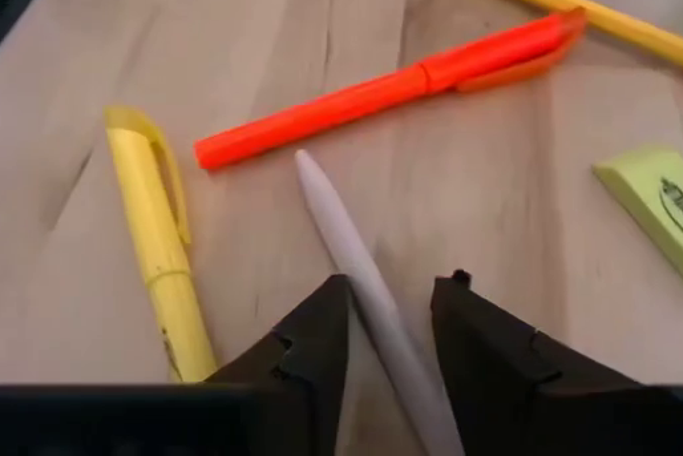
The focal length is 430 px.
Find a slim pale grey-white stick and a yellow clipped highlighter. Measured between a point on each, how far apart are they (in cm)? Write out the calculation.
Slim pale grey-white stick: pixel (364, 290), depth ≈ 10.8 cm
Yellow clipped highlighter: pixel (161, 243), depth ≈ 10.9 cm
Offset across the image ≈ 5.3 cm
Depth offset = 10.9 - 10.8 = 0.1 cm
Distance = √(offset across the image² + depth offset²) = √(5.3² + 0.1²) = 5.3 cm
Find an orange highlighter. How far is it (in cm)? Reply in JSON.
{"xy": [384, 91], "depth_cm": 13.2}
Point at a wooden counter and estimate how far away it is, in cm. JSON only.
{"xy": [504, 230], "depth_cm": 11.9}
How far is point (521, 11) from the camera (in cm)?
16.0
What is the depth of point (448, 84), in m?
0.137
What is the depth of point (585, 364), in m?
0.063
